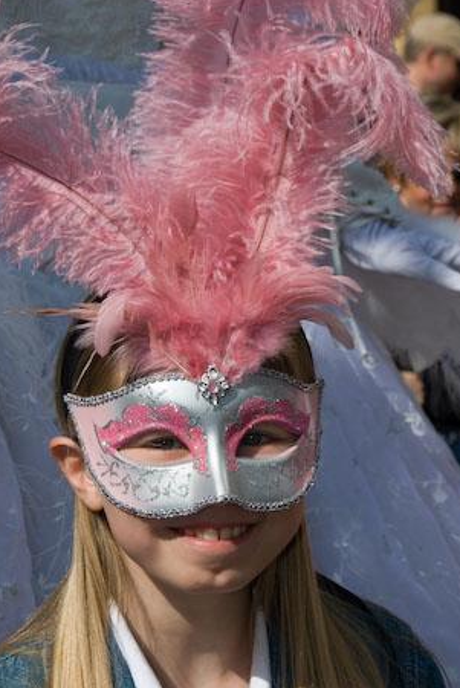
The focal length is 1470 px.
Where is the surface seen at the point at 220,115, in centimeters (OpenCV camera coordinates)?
(-1, -22, 143)

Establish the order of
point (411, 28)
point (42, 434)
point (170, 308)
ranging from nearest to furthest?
point (170, 308) < point (42, 434) < point (411, 28)

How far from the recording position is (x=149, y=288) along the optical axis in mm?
1314

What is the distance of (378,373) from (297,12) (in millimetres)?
646

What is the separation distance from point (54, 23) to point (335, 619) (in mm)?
927

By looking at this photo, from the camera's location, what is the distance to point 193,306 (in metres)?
1.31

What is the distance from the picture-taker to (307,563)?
57.9 inches

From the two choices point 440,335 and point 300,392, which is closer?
point 300,392

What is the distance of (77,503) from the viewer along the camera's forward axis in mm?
1448

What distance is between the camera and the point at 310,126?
136cm

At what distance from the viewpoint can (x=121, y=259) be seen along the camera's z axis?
52.6 inches

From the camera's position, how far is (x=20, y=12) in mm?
1963

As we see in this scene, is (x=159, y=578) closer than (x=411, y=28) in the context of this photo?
Yes

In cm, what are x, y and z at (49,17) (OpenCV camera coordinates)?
(-24, -44, 198)

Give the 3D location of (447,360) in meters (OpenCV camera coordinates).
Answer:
(0.40, 0.03, 2.70)

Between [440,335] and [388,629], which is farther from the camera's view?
[440,335]

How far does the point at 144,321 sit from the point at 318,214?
21 centimetres

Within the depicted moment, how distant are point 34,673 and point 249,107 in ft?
1.85

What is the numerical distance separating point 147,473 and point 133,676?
0.69 ft

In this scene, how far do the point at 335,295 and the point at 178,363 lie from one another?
160mm

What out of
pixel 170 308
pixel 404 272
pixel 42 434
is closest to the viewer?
pixel 170 308

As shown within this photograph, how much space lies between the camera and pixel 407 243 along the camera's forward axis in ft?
6.91

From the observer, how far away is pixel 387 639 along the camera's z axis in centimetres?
152
